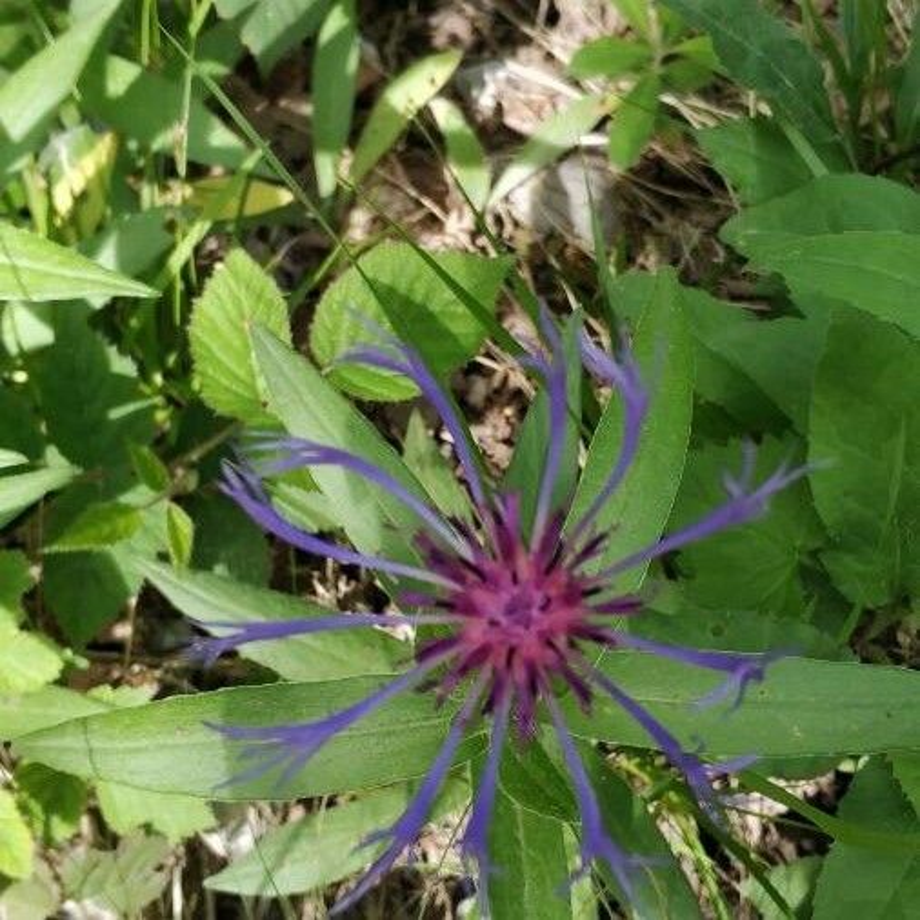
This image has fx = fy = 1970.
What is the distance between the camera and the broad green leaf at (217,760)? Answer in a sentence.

The camera sees the broad green leaf at (217,760) at a depth of 228 millimeters.

